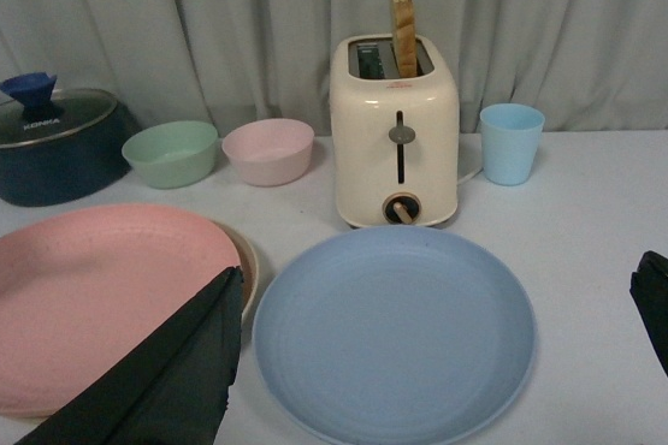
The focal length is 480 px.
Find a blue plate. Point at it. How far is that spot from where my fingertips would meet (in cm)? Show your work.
Where the fingertips would meet: pixel (417, 269), depth: about 10.0 cm
Blue plate: pixel (391, 331), depth: about 40.3 cm
Ahead = object depth - fingertip depth = 40.3 - 10.0 = 30.3 cm
Right of the fingertips: about 0.2 cm
Down from the fingertips: about 12.0 cm
Distance = sqrt(ahead^2 + right^2 + down^2) = sqrt(30.3^2 + 0.2^2 + 12.0^2) = 32.6 cm
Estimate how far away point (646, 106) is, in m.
0.69
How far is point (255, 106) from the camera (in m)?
0.69
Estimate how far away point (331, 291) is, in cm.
44.2
